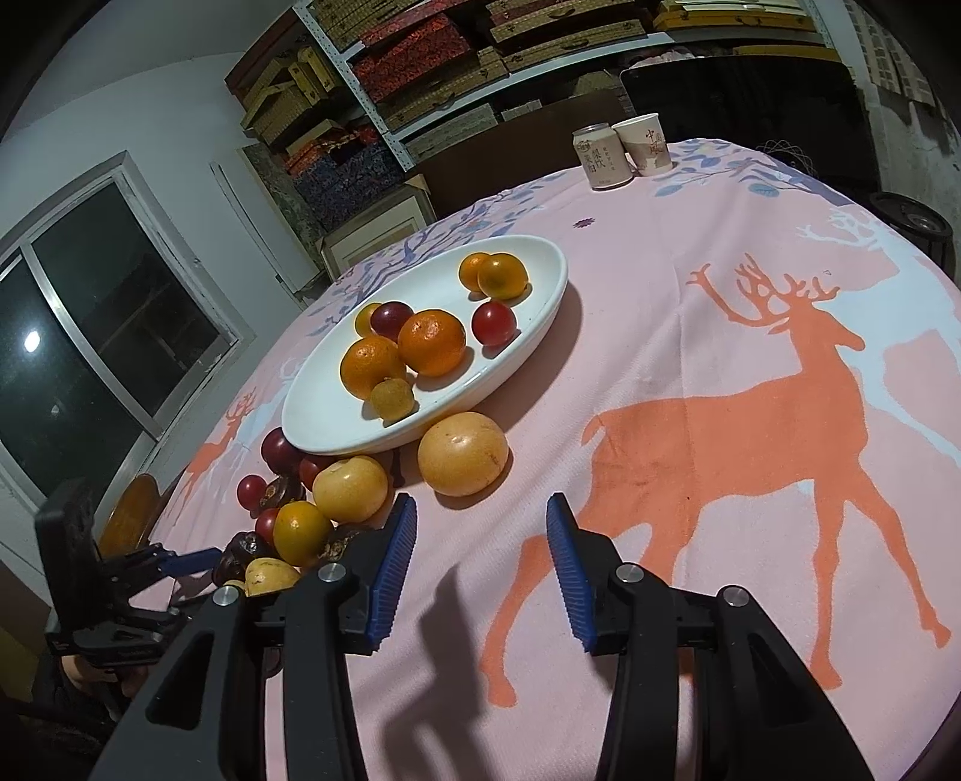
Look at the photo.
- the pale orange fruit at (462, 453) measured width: 0.043m
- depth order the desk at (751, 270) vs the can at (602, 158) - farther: the can
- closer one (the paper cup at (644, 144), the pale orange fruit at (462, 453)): the pale orange fruit
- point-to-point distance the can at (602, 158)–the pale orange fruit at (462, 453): 0.446m
